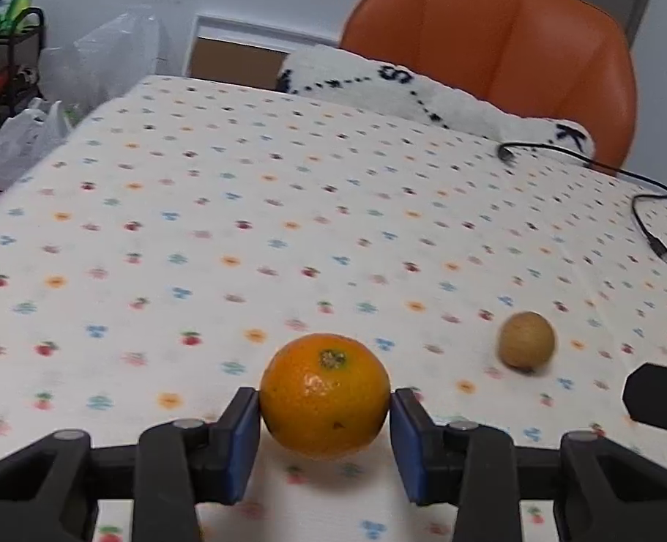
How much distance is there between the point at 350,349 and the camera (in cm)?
14.9

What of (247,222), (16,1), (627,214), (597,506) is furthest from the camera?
(16,1)

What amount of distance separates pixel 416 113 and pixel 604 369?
56.0cm

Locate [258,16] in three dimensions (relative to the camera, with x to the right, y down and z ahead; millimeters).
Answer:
(-224, -768, 1512)

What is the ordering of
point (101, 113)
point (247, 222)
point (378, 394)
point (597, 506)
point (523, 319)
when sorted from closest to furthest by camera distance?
point (597, 506) < point (378, 394) < point (523, 319) < point (247, 222) < point (101, 113)

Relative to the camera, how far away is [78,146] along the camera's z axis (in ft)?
0.995

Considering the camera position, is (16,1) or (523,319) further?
(16,1)

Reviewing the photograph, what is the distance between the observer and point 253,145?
1.167 ft

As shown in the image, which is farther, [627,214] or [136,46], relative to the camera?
[136,46]

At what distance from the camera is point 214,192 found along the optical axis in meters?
0.296

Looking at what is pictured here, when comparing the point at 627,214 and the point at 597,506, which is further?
the point at 627,214

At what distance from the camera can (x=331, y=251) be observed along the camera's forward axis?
0.909ft

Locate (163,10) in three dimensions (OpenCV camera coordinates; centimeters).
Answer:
(-51.8, -79.6, 147.6)

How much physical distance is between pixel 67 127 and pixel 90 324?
1.262 m

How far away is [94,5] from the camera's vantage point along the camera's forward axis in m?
1.443

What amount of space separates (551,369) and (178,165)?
235 millimetres

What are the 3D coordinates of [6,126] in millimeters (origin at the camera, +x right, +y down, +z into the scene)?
(-825, -365, 1164)

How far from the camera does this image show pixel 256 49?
4.863 feet

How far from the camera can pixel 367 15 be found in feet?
2.552

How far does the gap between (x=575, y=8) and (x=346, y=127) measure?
61.4 centimetres

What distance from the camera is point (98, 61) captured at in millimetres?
1295

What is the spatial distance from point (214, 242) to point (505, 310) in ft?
0.494
